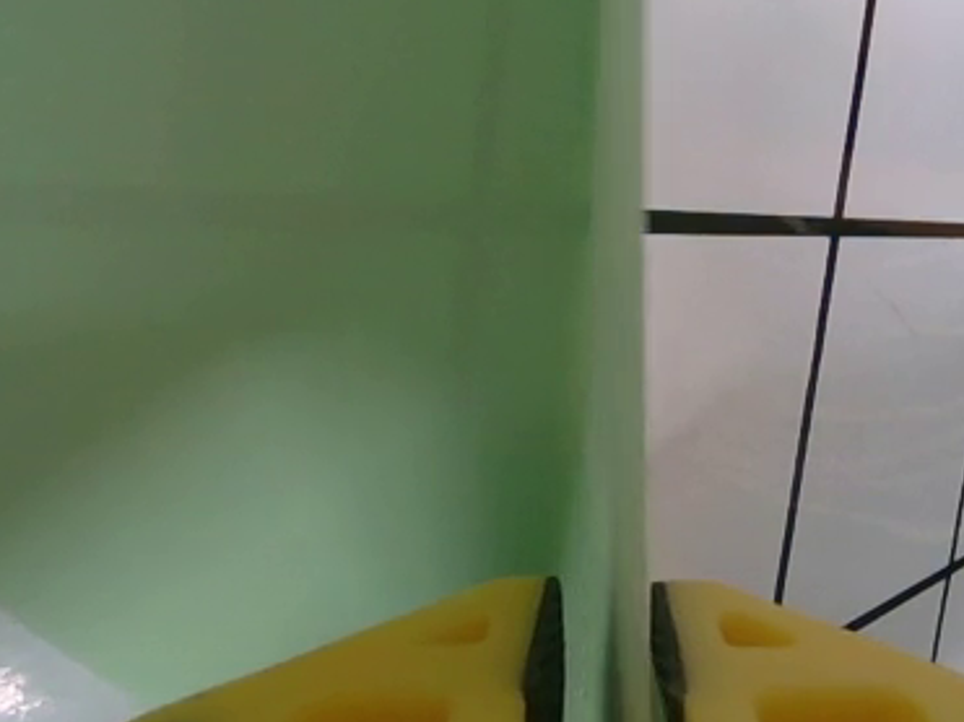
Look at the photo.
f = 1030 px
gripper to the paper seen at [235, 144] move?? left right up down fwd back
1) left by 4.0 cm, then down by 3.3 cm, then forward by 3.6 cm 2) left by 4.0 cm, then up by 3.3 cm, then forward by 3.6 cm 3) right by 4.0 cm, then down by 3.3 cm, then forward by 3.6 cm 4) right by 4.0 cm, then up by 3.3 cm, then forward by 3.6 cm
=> 2
